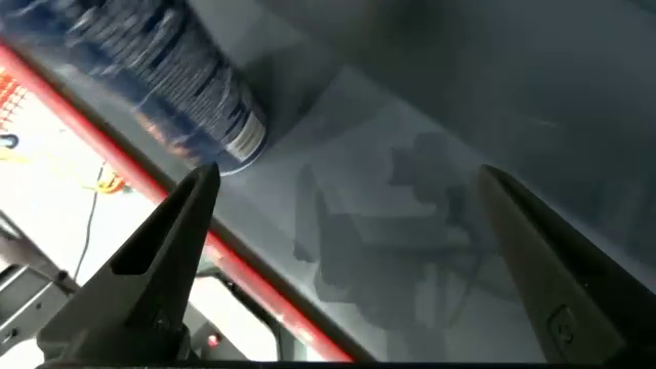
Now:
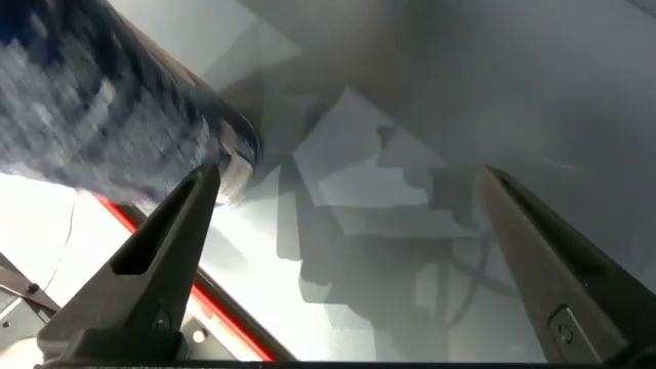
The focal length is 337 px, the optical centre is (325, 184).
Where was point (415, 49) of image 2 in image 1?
[406, 32]
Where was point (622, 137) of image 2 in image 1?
[591, 102]
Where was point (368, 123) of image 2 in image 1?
[365, 95]
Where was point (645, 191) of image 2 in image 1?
[613, 147]
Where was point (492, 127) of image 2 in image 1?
[475, 96]
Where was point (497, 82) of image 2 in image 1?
[478, 58]
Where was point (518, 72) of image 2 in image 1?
[496, 48]
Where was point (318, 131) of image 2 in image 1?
[321, 103]
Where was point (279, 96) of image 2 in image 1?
[287, 75]
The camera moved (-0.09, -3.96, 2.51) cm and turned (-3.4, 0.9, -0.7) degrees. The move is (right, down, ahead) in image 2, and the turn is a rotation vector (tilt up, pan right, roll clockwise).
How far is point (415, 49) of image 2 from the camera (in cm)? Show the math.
Match in image 1: (406, 32)
Lens distortion: small
Without the rotation = (406, 32) rotated by (3.4, -0.9, 0.7) degrees = (405, 9)
Parallax in y = 9 − 49 = -40 px
Pixels from centre = 9 − 184 = -175 px
Depth = (focal length × move down − pixels from centre × move ahead) / parallax = (337 × (-3.96) − (-175) × 2.51) / (-40) = (-1334.52 − (-439.25)) / (-40) = -895.27 / (-40) = 22.4 cm
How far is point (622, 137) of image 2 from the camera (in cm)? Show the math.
Match in image 1: (591, 102)
Lens distortion: small
Without the rotation = (591, 102) rotated by (3.4, -0.9, 0.7) degrees = (588, 85)
Parallax in y = 85 − 137 = -52 px
Pixels from centre = 85 − 184 = -99 px
Depth = (focal length × move down − pixels from centre × move ahead) / parallax = (337 × (-3.96) − (-99) × 2.51) / (-52) = (-1334.52 − (-248.49)) / (-52) = -1086.03 / (-52) = 20.9 cm
